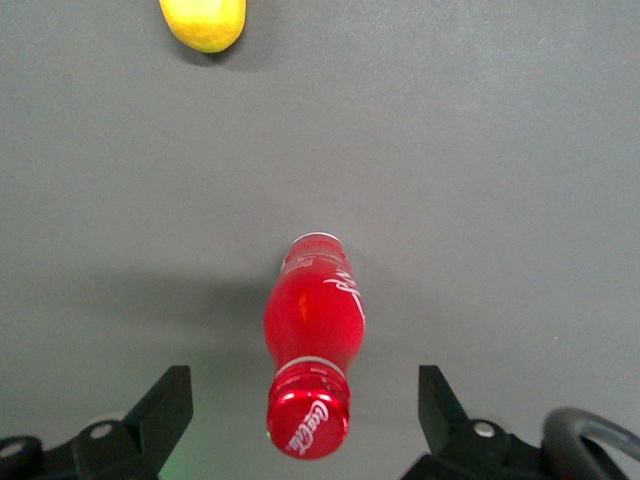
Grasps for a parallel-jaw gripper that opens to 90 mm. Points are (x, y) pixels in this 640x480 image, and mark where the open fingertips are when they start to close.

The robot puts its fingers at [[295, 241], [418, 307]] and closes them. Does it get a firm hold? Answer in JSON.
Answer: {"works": false, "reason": "misses"}

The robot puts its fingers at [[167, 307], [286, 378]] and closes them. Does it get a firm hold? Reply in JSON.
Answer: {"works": false, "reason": "finger_hits_object"}

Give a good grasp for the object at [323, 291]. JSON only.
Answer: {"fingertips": [[253, 325], [368, 391]]}

